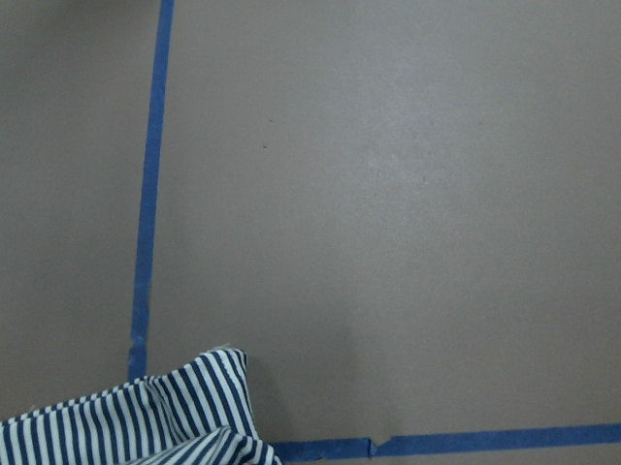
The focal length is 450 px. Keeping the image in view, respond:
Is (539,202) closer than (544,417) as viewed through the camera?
No

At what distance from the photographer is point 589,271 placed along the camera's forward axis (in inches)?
11.03

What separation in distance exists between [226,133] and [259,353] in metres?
0.149

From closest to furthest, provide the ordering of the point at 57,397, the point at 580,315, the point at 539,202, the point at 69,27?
the point at 57,397 < the point at 580,315 < the point at 539,202 < the point at 69,27

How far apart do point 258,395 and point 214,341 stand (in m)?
0.039

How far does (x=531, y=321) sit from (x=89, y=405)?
0.254 metres

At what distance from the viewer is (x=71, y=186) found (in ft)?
0.949

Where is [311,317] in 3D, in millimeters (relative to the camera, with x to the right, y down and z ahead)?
(0, 51, 265)

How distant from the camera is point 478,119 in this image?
1.043ft

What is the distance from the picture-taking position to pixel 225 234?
0.281 metres

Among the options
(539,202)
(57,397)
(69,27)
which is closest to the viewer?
(57,397)

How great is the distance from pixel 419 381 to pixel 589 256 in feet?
0.451

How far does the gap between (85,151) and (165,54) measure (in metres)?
0.093

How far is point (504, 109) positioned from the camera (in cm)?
32.1

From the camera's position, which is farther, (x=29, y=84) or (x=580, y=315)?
(x=29, y=84)

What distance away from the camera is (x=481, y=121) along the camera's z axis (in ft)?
1.041

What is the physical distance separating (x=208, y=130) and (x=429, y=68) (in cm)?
16.8

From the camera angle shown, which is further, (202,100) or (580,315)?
(202,100)

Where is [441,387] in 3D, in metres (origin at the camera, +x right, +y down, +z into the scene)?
(0.073, 0.089, 0.253)

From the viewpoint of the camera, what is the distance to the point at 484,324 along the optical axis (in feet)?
0.875

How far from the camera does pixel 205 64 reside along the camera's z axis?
12.84 inches

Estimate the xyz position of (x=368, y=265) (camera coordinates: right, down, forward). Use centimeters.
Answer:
(3.5, 2.2, 27.7)

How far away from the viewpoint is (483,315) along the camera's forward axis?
0.881 ft
